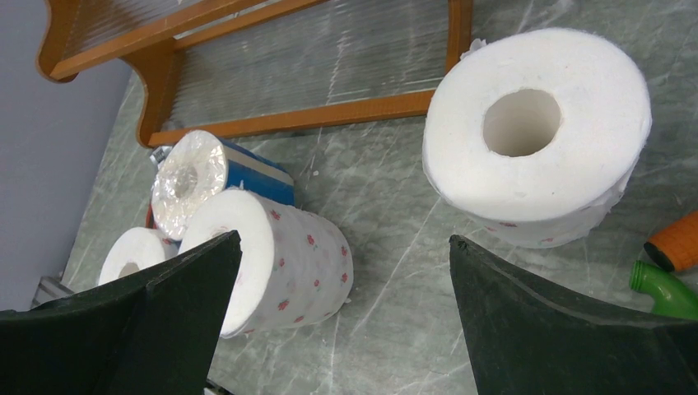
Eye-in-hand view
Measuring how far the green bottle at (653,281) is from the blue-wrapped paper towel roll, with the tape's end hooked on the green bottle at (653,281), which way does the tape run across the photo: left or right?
Left.
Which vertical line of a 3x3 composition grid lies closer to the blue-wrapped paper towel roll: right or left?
Left.
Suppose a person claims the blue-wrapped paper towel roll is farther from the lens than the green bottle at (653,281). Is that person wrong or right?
Right.
